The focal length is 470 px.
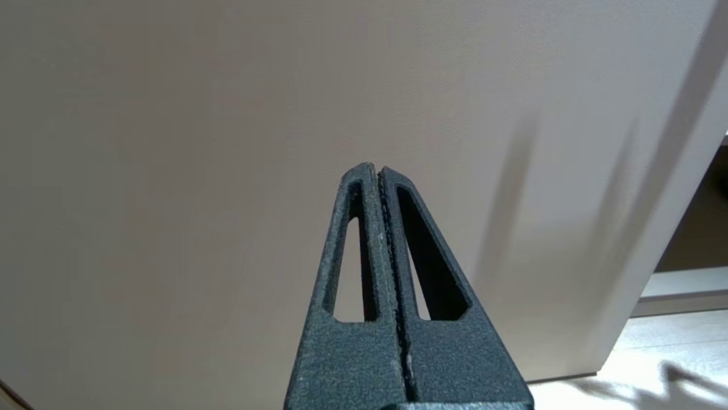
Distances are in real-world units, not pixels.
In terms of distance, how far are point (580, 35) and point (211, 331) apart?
54.6 cm

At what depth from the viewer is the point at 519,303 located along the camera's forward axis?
65.9 cm

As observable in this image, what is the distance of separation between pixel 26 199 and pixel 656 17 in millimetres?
618

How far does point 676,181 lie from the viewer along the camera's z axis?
54.8 cm

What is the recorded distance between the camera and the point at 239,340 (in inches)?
25.45

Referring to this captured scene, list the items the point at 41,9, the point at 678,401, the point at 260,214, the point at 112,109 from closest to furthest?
the point at 41,9
the point at 112,109
the point at 260,214
the point at 678,401

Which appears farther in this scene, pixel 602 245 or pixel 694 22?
pixel 602 245

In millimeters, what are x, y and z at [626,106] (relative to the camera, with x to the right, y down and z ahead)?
(254, -97, 477)

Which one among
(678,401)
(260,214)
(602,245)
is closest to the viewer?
(260,214)

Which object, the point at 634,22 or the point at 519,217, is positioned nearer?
the point at 634,22

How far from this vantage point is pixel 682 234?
97.6 centimetres

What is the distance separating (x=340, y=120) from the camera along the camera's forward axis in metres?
0.45

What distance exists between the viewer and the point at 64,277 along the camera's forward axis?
533mm

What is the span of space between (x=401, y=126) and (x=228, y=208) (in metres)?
0.20

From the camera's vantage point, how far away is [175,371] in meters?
0.68

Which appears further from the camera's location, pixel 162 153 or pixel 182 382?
pixel 182 382

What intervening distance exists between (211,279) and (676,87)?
20.97 inches

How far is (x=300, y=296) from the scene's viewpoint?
0.60m

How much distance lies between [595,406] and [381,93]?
0.66 meters

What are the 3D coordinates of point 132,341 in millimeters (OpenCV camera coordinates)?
(-313, 184, 621)

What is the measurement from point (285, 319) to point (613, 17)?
49.3cm

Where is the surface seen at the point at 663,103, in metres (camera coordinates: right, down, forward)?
(0.291, -0.100, 0.480)

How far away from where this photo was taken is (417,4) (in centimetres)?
38.9
